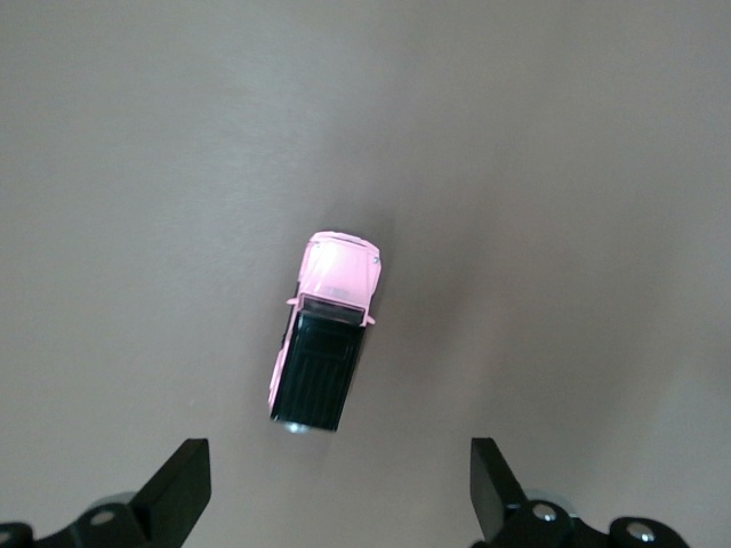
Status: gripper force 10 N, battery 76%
What vertical offset, in the gripper frame, lies between the black roof at pixel 323,331 and the gripper's approach axis?
Up 21 millimetres

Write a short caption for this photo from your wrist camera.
Toy car between gripper fingers

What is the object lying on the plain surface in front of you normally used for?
Playing with or displaying

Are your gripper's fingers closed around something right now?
No, they're open and empty.

How far is it, along the gripper's heading, from the fingertips to the black roof at pixel 323,331?
106 millimetres

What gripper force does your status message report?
10 N

